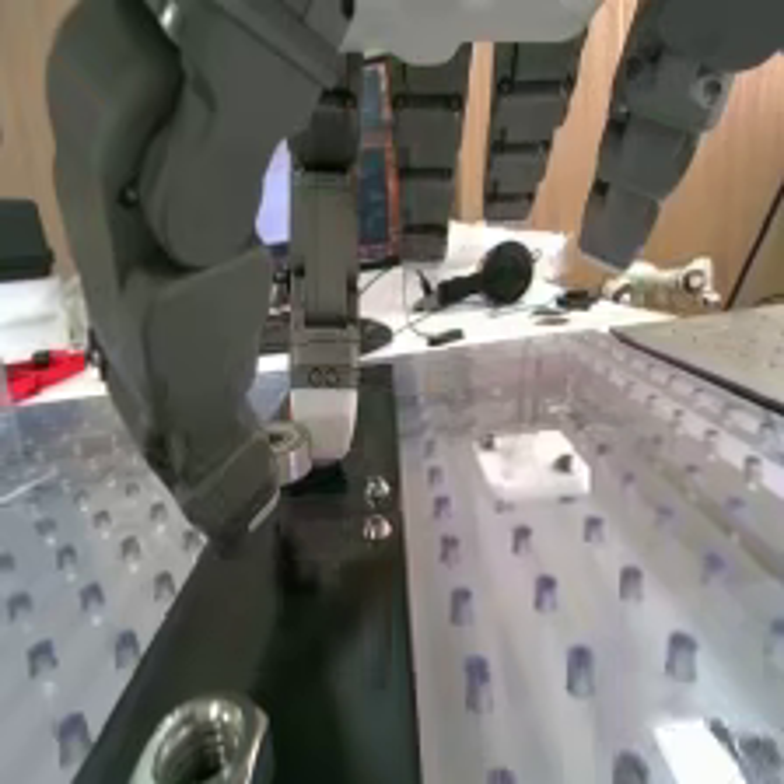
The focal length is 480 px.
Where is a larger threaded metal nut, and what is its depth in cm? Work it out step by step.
Location: (201, 743)
Endpoints: (152, 738), (271, 738)
Span in pixels = 271 - 152 = 119 px
True span ≈ 1.9 cm
Depth = focal length · true span / span in pixels = 480 · 1.9 / 119 = 7.7 cm
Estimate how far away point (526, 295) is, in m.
1.035
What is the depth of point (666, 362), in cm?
32.0
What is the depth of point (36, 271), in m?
1.175
